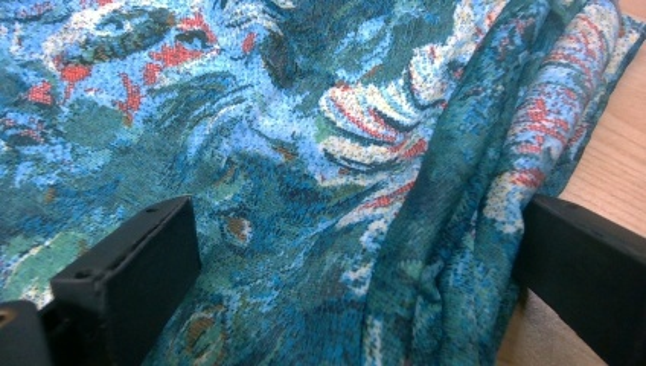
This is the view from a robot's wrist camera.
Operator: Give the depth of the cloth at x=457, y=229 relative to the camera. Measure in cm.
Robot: 7.3 centimeters, roughly.
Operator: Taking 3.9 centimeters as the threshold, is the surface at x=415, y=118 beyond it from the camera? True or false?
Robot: true
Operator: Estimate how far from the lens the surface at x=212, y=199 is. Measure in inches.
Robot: I'd say 3.8 inches.
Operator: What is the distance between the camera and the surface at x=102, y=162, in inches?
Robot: Estimated at 3.9 inches.
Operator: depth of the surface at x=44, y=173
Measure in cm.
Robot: I'd estimate 9.6 centimeters.
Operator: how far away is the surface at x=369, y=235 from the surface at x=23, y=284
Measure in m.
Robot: Around 0.079 meters.
